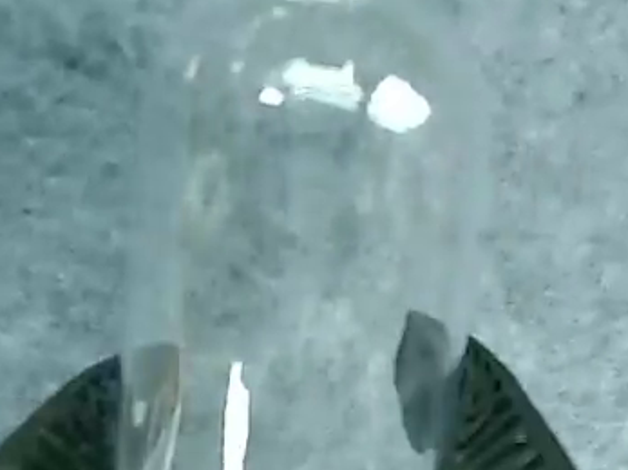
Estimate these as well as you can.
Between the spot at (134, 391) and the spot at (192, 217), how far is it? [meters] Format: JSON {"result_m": 0.029}
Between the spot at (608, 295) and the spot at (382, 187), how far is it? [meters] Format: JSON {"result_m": 0.044}
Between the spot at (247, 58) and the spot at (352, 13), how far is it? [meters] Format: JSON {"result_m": 0.018}
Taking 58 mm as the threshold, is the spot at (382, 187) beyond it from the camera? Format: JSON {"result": true}
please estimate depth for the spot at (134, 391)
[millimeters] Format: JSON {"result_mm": 133}
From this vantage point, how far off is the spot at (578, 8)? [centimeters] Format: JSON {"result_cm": 12.6}
